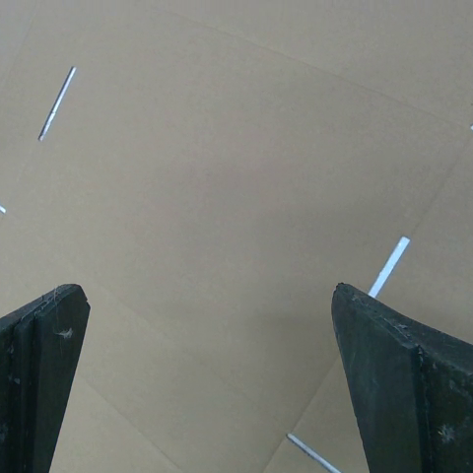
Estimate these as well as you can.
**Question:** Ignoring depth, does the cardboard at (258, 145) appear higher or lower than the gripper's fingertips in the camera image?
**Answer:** Higher.

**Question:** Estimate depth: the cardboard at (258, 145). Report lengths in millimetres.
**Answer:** 249 millimeters.

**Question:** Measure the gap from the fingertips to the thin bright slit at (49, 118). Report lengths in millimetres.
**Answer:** 234 millimeters.

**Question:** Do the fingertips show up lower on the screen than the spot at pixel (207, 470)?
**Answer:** No.

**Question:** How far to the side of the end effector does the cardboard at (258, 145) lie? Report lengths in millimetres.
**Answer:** Right by 26 millimeters.

